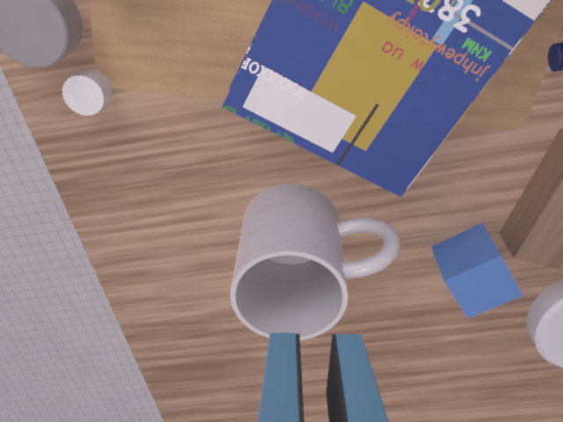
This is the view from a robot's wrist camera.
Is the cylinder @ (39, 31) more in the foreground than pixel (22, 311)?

Yes.

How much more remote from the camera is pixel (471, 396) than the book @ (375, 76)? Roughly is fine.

Depth difference is 0.18 m.

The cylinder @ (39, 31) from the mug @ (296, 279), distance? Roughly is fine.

Roughly 0.22 m in a straight line.

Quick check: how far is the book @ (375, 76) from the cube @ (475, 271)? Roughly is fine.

It comes to 0.15 m.

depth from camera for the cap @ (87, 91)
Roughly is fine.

Its depth is about 0.31 m.

